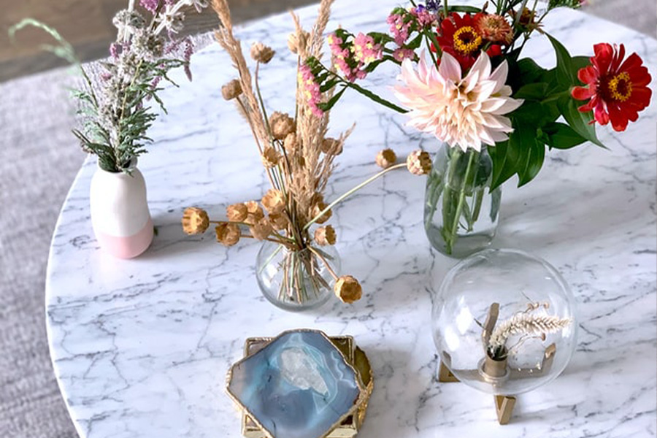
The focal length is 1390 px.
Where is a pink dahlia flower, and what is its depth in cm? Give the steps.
Location: (458, 100)
Opposite edges: (395, 87), (510, 120)
Size in pixels = √((510 - 395)² + (120 - 87)²) = 120 px
Physical size ≈ 11.2 cm
Distance = focal length × physical size / size in pixels = 1390 × 11.2 / 120 = 129.7 cm
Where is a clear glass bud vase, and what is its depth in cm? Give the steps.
Location: (460, 202)
Opposite edges: (459, 258), (460, 150)
Size in pixels = √((460 - 459)² + (258 - 150)²) = 108 px
Physical size ≈ 12.0 cm
Distance = focal length × physical size / size in pixels = 1390 × 12.0 / 108 = 154.4 cm
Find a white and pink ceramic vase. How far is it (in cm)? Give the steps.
Location: (120, 212)
Opposite edges: (114, 172), (128, 258)
Size in pixels = √((128 - 114)² + (258 - 172)²) = 87 px
Physical size ≈ 9.5 cm
Distance = focal length × physical size / size in pixels = 1390 × 9.5 / 87 = 151.8 cm
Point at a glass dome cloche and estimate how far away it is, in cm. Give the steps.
Location: (503, 322)
Opposite edges: (447, 274), (563, 370)
Size in pixels = √((563 - 447)² + (370 - 274)²) = 151 px
Physical size ≈ 15.7 cm
Distance = focal length × physical size / size in pixels = 1390 × 15.7 / 151 = 144.5 cm
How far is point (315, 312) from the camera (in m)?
1.544
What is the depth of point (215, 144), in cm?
171.2
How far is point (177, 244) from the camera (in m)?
1.608
